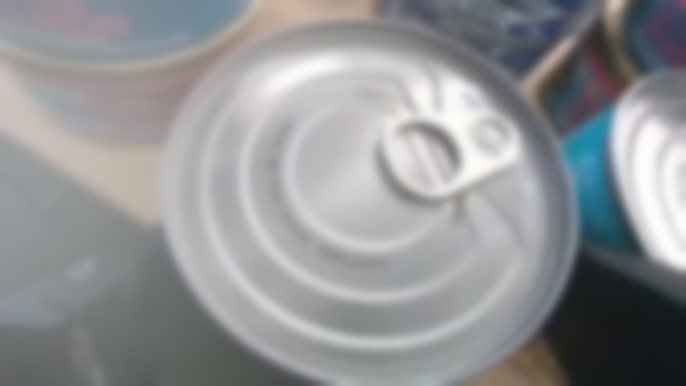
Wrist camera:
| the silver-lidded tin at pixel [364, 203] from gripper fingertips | 3.0 cm |
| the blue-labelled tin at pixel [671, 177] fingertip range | 7.5 cm |
